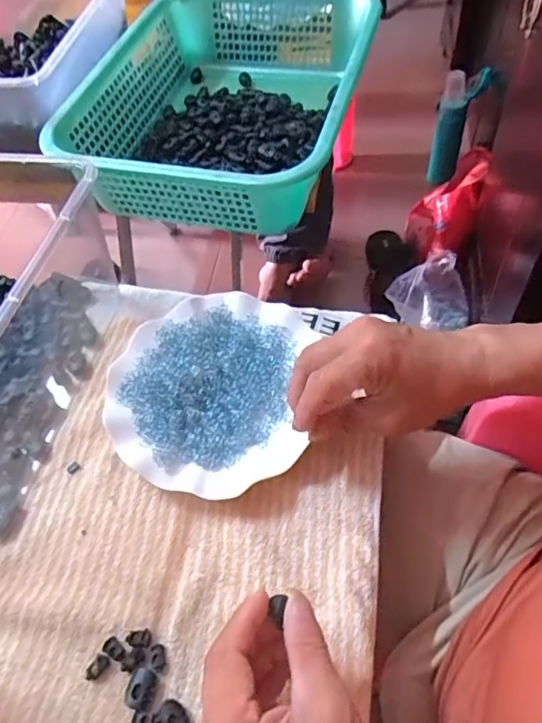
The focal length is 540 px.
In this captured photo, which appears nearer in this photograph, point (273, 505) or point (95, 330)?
point (273, 505)

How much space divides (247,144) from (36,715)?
0.565 metres

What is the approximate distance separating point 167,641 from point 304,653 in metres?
0.116

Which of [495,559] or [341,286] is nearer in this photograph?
[495,559]

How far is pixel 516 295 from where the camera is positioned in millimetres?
950

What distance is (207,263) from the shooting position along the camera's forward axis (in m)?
1.259

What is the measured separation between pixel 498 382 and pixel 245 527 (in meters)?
0.200

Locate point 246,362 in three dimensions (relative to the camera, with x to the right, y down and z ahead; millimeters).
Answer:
(-20, 1, 449)

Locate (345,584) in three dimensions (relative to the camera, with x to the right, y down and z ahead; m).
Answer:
(0.049, 0.149, 0.364)

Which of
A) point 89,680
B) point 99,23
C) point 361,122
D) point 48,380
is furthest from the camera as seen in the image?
point 361,122

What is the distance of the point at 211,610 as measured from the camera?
36.5 centimetres

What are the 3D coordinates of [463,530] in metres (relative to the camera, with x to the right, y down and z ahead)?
(0.152, 0.133, 0.432)

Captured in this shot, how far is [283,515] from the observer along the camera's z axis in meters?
0.399

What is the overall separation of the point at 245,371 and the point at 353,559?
0.543 feet

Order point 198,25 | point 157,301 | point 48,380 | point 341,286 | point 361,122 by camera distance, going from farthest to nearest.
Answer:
point 361,122 > point 341,286 > point 198,25 > point 157,301 > point 48,380

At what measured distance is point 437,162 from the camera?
1323 millimetres

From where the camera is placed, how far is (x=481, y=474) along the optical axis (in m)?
0.466

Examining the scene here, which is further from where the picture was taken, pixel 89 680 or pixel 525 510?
pixel 525 510

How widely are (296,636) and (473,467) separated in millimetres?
246

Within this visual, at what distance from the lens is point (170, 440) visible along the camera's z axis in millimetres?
415

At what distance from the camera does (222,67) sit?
748 mm

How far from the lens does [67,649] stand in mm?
360

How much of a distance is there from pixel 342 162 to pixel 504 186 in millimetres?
566
